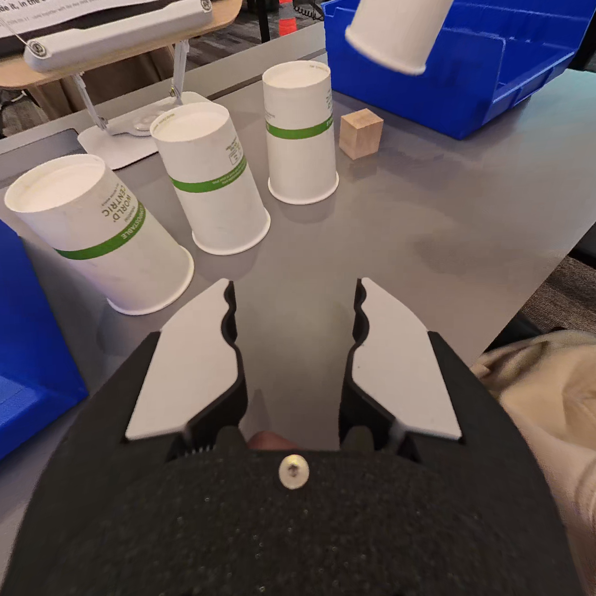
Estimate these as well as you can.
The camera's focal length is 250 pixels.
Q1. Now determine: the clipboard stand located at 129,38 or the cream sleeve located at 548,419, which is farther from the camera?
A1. clipboard stand

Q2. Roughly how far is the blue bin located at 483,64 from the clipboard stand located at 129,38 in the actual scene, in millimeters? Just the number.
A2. 389

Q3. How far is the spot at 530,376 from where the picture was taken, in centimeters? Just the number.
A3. 23.7

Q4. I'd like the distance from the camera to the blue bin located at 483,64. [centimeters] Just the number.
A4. 26.9

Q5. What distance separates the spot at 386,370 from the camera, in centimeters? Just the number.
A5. 7.5

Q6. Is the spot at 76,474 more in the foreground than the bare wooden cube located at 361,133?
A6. yes

